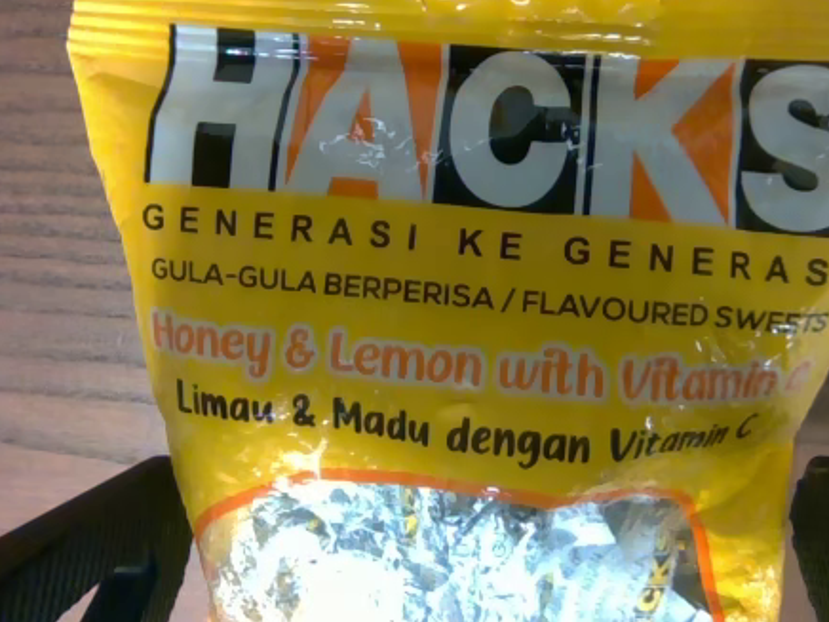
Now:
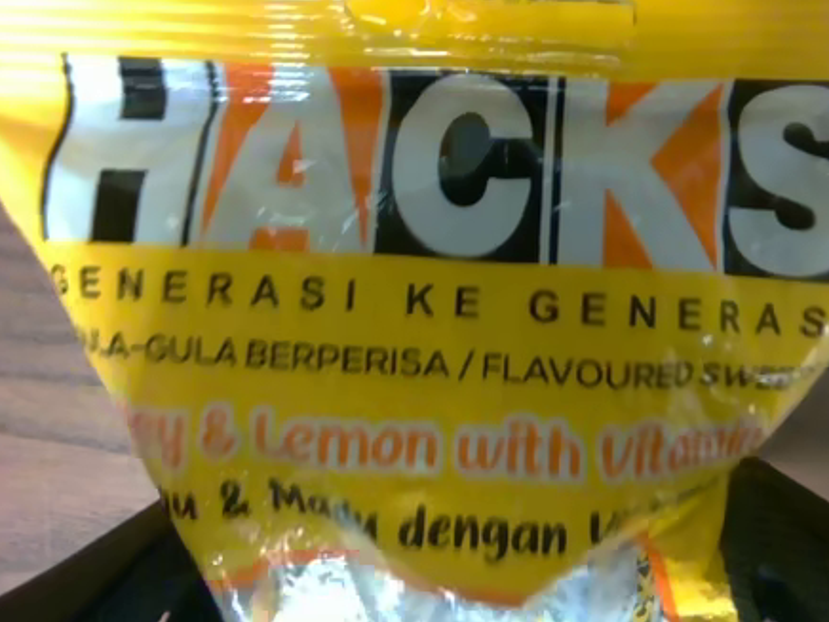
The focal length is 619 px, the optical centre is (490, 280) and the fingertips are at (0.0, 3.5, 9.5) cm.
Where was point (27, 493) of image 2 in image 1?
[33, 502]
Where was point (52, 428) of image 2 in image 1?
[61, 441]
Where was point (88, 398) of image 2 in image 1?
[96, 412]
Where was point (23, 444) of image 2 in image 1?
[33, 455]
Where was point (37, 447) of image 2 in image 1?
[46, 459]
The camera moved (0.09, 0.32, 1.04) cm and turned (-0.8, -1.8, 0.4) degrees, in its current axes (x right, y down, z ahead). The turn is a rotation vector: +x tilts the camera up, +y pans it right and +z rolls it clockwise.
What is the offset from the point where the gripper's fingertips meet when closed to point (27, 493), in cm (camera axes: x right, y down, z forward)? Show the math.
Same point in image 1: (33, 502)
Lens distortion: small
Corrected for the turn = (33, 502) rotated by (0.8, 1.8, -0.4) degrees = (66, 491)
Disparity in x = 66 − 27 = 39 px
Pixels from centre = 66 − 490 = -424 px
Depth = (focal length × move right − pixels from centre × move ahead) / disparity = (619 × 0.09 − (-424) × 1.04) / 39 = (55.71 − (-440.96)) / 39 = 496.67 / 39 = 12.7 cm
Right of the camera = (x − centre x) × depth / focal length = (27 − 490) × 12.7 / 619 = -9.5 cm
Down from the camera = (y − centre y) × depth / focal length = (493 − 280) × 12.7 / 619 = 4.4 cm
Offset = (right, down, depth) − fingertips = (-9.5, 4.4, 12.7) − (0.0, 3.5, 9.5) = (-9.5, 0.9, 3.2) cm
Between the fingers? no
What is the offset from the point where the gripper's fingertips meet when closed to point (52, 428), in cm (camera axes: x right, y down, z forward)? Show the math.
Same point in image 1: (61, 441)
Lens distortion: small
Corrected for the turn = (61, 441) rotated by (0.8, 1.8, -0.4) degrees = (92, 431)
Disparity in x = 92 − 52 = 40 px
Pixels from centre = 92 − 490 = -398 px
Depth = (focal length × move right − pixels from centre × move ahead) / disparity = (619 × 0.09 − (-398) × 1.04) / 40 = (55.71 − (-413.92)) / 40 = 469.63 / 40 = 11.7 cm
Right of the camera ≈ -8.4 cm
Down from the camera ≈ 2.9 cm
Offset = (right, down, depth) − fingertips = (-8.4, 2.9, 11.7) − (0.0, 3.5, 9.5) = (-8.4, -0.6, 2.2) cm
Between the fingers? no
